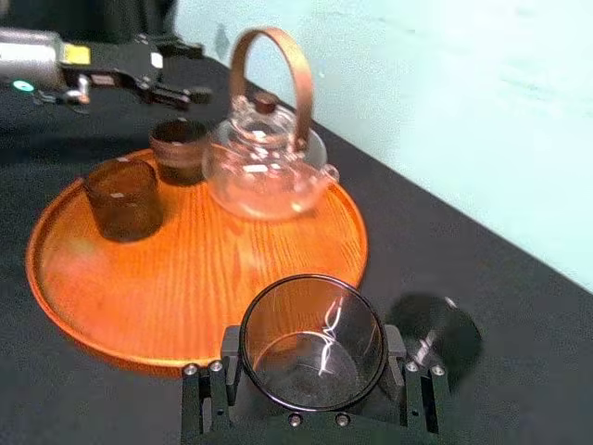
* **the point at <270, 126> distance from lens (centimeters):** 37.7
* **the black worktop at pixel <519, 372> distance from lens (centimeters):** 29.6
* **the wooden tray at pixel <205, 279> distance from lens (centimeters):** 33.8
